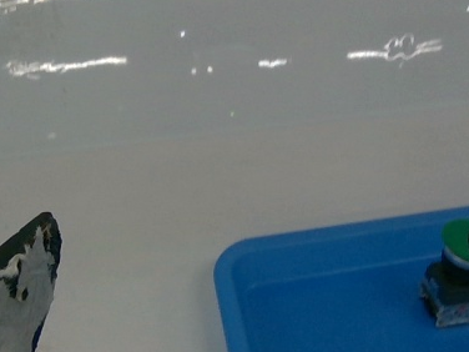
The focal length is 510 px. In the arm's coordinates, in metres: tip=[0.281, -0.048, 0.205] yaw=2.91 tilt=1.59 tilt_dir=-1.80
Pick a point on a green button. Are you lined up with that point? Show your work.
Green button: at (457, 230)
Going straight down, the gripper lands: below the picture
Offset right in the picture ≈ 0.144 m
Offset up in the picture ≈ 0.180 m
Picture right, in the arm's axes = (cos(yaw), sin(yaw)) = (cos(2.91), sin(2.91)) = (-0.973, 0.230)
Picture up, in the arm's axes = (-sin(yaw), cos(yaw)) = (-0.230, -0.973)
Move = offset right × picture right + offset up × picture up = 0.144 × (-0.973, 0.230) + 0.180 × (-0.230, -0.973) = (-0.182, -0.142) m
Goal = tip + move = (0.281, -0.048) + (-0.182, -0.142) = (0.099, -0.190) m
Length of the move = √((-0.182)² + (-0.142)²) = 0.231 m
Lined up (within 0.02 m)? 0.231 ≥ 0.02, so no
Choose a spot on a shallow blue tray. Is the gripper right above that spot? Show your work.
Shallow blue tray: at (327, 321)
Going straight down, the gripper lands: below the picture
Offset right in the picture ≈ 0.062 m
Offset up in the picture ≈ 0.168 m
Picture right, in the arm's axes = (cos(yaw), sin(yaw)) = (cos(2.91), sin(2.91)) = (-0.973, 0.230)
Picture up, in the arm's axes = (-sin(yaw), cos(yaw)) = (-0.230, -0.973)
Move = offset right × picture right + offset up × picture up = 0.062 × (-0.973, 0.230) + 0.168 × (-0.230, -0.973) = (-0.099, -0.149) m
Goal = tip + move = (0.281, -0.048) + (-0.099, -0.149) = (0.182, -0.197) m
Length of the move = √((-0.099)² + (-0.149)²) = 0.179 m
Lined up (within 0.02 m)? 0.179 ≥ 0.02, so no
